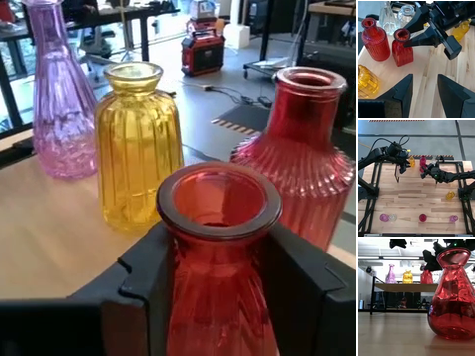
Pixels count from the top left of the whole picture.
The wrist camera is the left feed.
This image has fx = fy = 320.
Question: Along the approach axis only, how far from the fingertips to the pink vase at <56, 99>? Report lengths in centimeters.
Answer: 17.0 centimeters

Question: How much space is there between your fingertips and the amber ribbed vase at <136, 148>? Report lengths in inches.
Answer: 4.0 inches

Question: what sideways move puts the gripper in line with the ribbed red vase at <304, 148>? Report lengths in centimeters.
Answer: right by 3.9 centimeters

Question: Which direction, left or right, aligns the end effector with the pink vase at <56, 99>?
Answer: left

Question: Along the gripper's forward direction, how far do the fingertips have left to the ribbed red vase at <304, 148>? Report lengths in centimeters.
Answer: 3.5 centimeters

